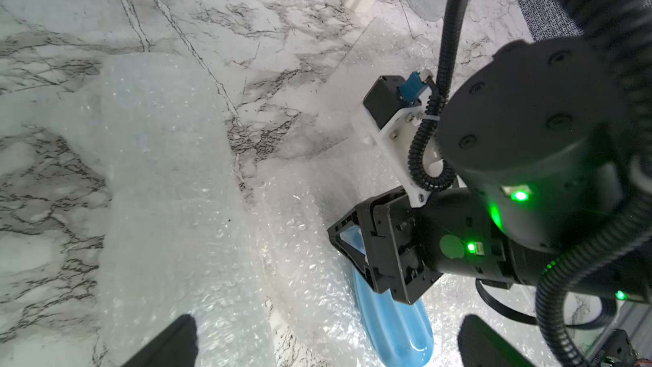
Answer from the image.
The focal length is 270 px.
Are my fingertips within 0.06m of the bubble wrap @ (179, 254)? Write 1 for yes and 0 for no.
0

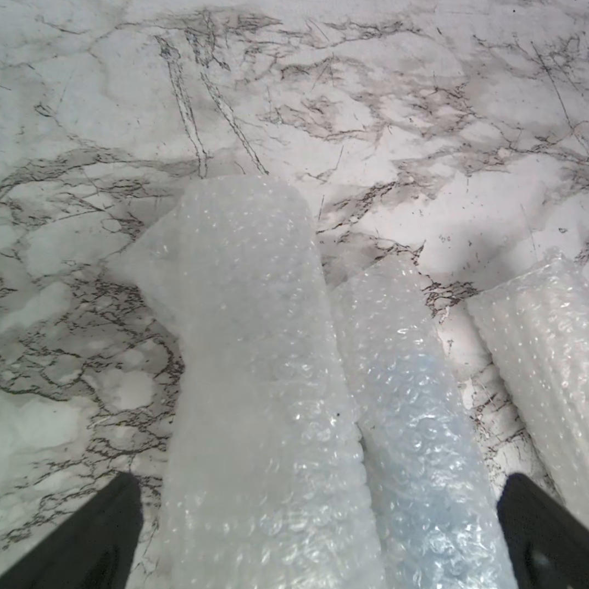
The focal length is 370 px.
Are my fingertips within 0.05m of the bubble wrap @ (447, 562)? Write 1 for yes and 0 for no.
0

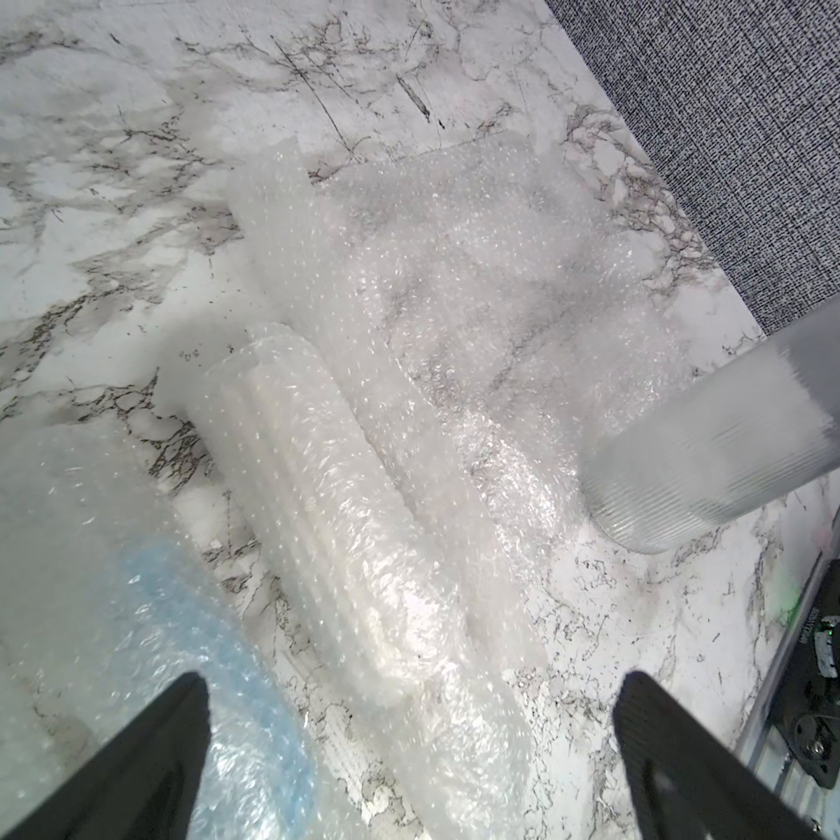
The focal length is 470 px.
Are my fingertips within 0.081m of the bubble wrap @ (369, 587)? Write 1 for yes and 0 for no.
0

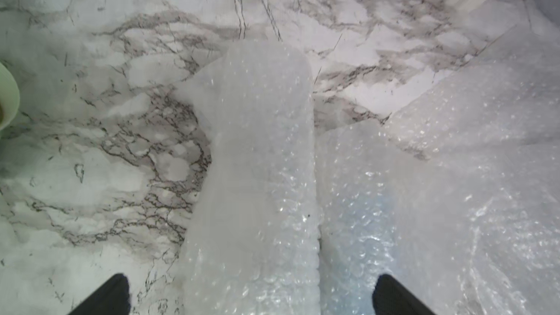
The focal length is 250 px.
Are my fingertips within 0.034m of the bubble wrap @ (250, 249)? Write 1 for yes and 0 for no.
0

